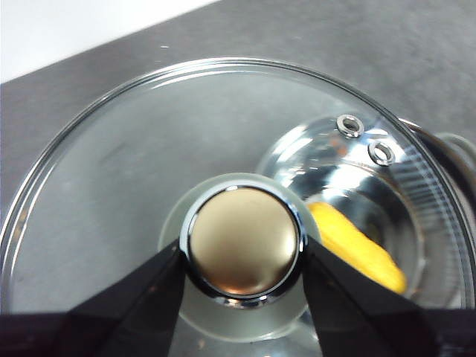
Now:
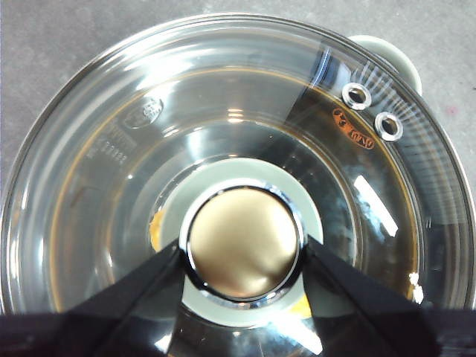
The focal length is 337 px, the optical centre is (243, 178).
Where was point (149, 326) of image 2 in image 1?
on the gripper
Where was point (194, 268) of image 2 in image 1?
moved
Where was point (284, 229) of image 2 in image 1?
moved
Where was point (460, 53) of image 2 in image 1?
out of view
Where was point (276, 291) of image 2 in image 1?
moved
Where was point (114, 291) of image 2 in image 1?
on the gripper
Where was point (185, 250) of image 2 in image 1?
moved
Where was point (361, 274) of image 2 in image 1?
on the gripper
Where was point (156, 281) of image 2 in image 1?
on the gripper
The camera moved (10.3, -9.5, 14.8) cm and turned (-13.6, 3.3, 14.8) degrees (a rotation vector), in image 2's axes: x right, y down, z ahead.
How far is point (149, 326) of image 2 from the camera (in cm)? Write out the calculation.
Match in image 1: it moves with the camera, so can't triangulate
Estimated depth ≈ 9.0 cm
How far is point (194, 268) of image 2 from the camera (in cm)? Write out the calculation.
Match in image 1: it moved, so can't triangulate
Estimated depth ≈ 10.9 cm
